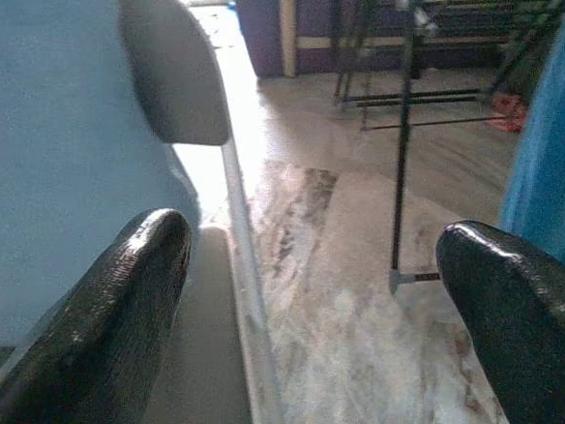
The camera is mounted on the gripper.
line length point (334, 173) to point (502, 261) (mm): 1153
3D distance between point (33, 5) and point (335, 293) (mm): 788
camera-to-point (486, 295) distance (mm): 81
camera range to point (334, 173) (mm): 1215
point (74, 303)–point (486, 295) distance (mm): 77
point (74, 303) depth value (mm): 62
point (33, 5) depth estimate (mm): 282
